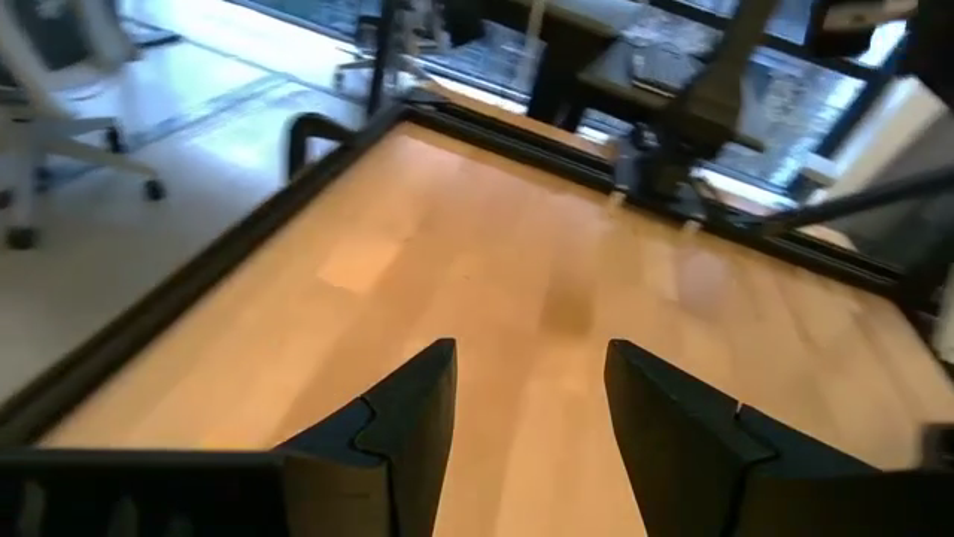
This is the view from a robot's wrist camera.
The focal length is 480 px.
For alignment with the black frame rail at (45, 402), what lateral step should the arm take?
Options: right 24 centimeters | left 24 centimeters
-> left 24 centimeters
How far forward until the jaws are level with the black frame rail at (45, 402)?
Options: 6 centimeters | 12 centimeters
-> 12 centimeters
